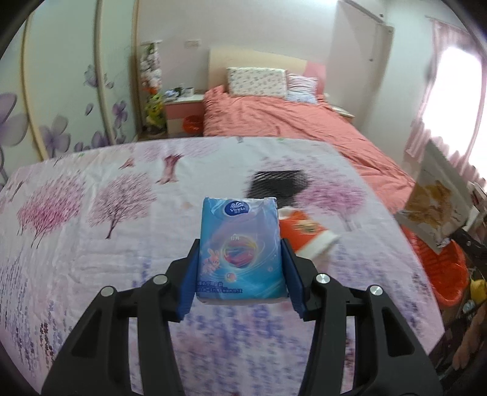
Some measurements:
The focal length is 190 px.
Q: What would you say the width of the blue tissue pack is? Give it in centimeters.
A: about 4.7 cm
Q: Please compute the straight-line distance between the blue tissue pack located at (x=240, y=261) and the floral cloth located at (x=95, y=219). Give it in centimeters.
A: about 26.6 cm
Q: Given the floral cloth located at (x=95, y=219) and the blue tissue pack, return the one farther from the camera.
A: the floral cloth
